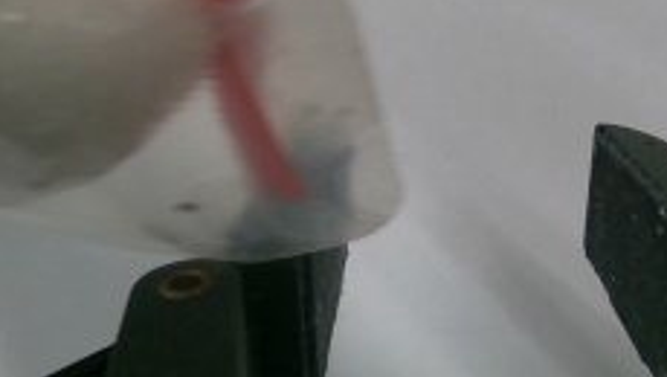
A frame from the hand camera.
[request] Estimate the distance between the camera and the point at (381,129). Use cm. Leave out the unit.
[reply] 17.7
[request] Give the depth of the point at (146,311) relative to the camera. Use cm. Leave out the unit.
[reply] 6.9
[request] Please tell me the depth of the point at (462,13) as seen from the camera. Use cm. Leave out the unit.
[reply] 18.6
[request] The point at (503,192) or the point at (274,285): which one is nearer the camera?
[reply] point at (274,285)
